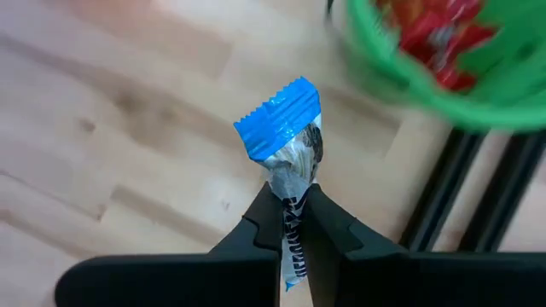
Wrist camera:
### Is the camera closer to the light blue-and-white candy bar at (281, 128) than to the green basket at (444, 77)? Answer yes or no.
Yes

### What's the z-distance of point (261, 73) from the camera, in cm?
27.2 centimeters

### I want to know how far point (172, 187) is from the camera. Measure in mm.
275 millimeters

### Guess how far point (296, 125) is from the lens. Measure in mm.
89 millimeters

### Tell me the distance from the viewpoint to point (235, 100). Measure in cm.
27.3 centimeters

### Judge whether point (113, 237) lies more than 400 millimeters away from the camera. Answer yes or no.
No

